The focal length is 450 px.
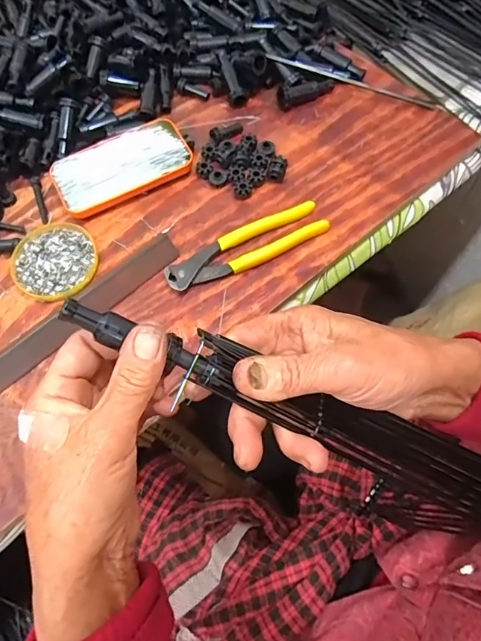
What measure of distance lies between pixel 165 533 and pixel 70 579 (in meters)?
0.303

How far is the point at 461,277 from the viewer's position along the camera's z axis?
3.203 ft

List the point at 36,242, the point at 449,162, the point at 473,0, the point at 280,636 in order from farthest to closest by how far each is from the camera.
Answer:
the point at 473,0, the point at 449,162, the point at 36,242, the point at 280,636

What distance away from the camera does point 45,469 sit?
0.695 ft

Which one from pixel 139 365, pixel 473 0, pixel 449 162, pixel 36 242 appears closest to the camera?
pixel 139 365

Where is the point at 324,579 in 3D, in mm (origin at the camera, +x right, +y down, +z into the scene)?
(74, 233, 414)

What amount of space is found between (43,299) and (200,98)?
0.305 metres

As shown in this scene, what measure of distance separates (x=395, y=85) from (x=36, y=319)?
0.473m

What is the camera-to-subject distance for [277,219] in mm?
454

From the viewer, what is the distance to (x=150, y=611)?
23.5 centimetres

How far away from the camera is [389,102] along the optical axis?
1.723 ft

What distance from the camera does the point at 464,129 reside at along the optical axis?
513 mm

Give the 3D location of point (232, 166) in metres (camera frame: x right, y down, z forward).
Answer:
(-0.009, -0.165, 0.480)

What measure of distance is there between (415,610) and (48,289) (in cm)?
40.4

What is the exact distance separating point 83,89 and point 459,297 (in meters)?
0.680

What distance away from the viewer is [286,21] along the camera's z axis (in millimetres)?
579

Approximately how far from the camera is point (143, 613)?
0.755ft

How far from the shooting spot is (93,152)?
1.574 ft

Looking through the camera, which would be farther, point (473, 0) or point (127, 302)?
point (473, 0)

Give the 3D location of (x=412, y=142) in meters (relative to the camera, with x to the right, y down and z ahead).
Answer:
(0.188, -0.196, 0.505)

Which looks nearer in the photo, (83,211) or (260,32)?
(83,211)

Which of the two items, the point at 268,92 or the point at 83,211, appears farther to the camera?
the point at 268,92

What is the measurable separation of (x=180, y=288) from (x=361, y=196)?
0.213 meters
